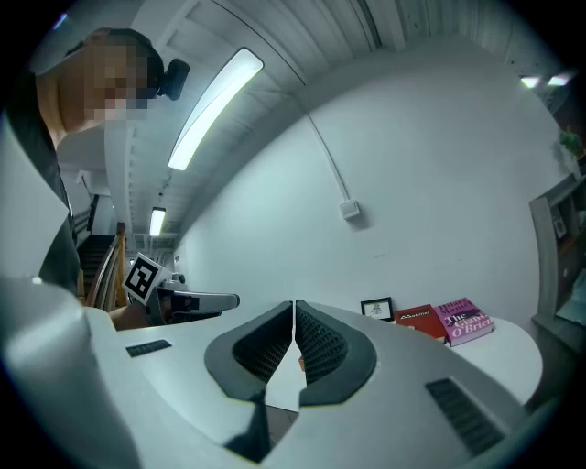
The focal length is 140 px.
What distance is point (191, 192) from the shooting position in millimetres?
1896

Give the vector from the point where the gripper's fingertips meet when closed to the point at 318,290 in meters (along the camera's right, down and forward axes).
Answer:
(0.147, 0.288, 0.684)

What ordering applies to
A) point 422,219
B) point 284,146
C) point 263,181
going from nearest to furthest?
point 422,219
point 284,146
point 263,181

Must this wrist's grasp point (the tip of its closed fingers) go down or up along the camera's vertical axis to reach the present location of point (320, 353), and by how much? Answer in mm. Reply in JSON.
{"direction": "down", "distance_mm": 21}

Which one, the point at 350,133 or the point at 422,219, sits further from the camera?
the point at 350,133

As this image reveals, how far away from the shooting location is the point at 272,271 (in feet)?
3.284

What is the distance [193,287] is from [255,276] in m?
1.874

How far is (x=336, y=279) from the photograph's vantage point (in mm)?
731

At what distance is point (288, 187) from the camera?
94.0 centimetres

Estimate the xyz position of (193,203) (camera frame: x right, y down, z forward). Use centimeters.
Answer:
(-179.1, -53.6, 210.6)

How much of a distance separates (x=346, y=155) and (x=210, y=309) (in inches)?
35.24

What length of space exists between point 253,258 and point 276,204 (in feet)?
1.614

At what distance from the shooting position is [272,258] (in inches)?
39.45

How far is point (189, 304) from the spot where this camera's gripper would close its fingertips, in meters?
0.179

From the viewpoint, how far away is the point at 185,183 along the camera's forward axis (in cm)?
165.6

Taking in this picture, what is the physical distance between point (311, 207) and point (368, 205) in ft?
1.079

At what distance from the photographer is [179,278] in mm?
212

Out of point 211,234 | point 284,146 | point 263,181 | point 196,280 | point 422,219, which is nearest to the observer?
point 422,219

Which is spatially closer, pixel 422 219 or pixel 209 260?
pixel 422 219

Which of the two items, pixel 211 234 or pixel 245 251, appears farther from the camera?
pixel 211 234

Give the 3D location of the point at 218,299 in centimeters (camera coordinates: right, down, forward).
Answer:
(-12.3, 10.5, 19.4)

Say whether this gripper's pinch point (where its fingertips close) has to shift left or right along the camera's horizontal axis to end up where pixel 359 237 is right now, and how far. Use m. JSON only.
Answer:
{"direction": "right", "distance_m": 0.339}

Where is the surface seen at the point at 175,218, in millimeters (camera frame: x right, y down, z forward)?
(-2521, -330, 2381)

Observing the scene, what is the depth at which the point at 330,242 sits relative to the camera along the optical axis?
0.764 metres

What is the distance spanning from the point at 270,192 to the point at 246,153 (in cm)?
62.9

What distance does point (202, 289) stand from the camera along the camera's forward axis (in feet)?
5.938

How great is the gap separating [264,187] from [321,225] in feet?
1.968
